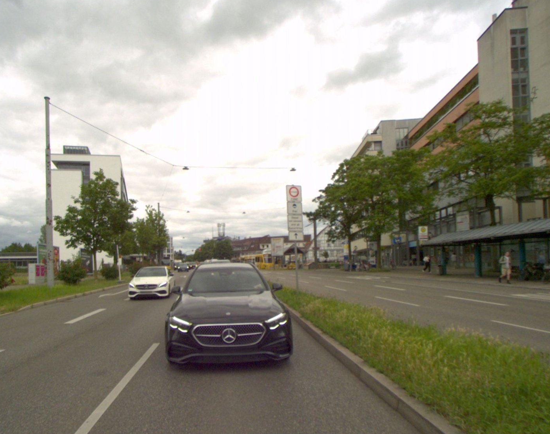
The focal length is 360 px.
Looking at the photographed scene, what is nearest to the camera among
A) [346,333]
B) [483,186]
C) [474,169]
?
[346,333]

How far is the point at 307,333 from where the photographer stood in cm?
715

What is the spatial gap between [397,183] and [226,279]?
32995 millimetres

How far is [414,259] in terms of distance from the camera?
5274cm

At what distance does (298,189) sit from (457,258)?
32.1 metres

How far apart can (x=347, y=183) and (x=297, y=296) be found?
99.4 feet

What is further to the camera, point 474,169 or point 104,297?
point 474,169

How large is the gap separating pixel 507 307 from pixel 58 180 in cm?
7592

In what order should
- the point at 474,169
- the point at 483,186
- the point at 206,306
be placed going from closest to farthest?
the point at 206,306, the point at 483,186, the point at 474,169

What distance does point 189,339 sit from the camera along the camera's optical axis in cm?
455

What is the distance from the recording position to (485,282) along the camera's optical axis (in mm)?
23302

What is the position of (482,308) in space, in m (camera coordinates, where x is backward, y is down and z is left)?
(-12.90, 3.14, -6.89)

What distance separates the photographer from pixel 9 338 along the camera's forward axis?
292 inches

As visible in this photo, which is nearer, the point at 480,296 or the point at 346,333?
the point at 346,333

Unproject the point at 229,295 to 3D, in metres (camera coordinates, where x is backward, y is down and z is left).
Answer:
(-6.98, 1.58, 0.93)

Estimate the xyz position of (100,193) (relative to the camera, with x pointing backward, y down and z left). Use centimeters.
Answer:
(-2701, -189, 1385)

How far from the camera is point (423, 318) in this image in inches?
404

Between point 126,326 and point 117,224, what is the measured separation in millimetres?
18717

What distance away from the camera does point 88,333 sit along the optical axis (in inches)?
314

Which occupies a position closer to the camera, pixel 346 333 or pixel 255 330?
pixel 255 330

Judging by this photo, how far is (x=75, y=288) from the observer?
18370mm

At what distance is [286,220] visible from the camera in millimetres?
12497

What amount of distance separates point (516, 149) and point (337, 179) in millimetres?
16930
